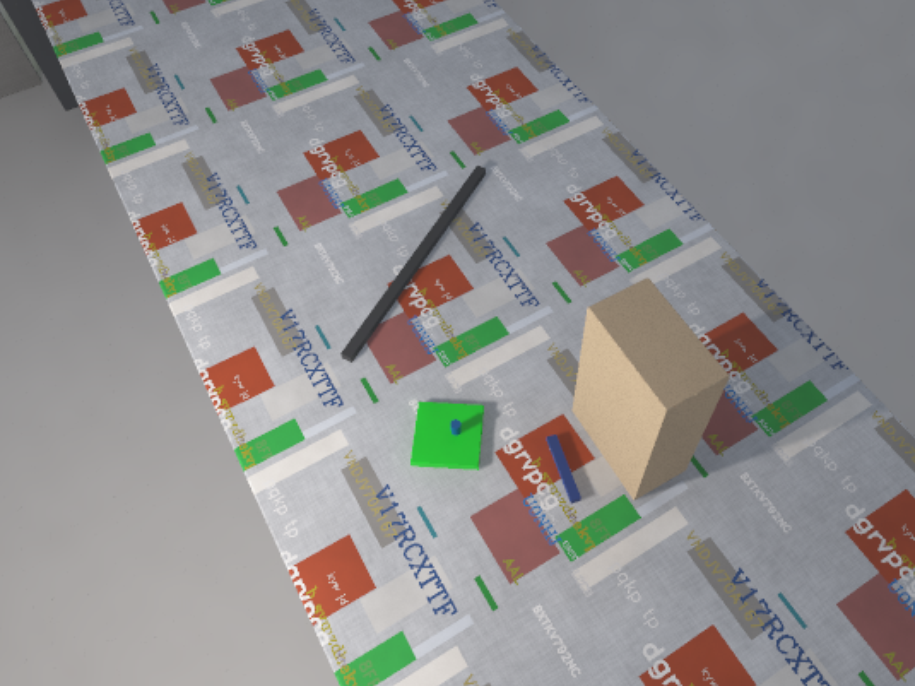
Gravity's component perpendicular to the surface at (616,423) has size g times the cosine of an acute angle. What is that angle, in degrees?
About 90 degrees.
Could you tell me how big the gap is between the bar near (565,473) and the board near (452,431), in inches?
About 2.4 inches.
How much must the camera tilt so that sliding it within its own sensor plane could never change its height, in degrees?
About 31 degrees.
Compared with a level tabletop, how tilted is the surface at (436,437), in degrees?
About 0 degrees.
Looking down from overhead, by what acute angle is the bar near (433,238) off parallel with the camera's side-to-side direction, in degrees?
About 61 degrees.
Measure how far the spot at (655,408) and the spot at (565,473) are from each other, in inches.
About 6.7 inches.
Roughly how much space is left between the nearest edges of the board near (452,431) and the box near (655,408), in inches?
About 3.3 inches.
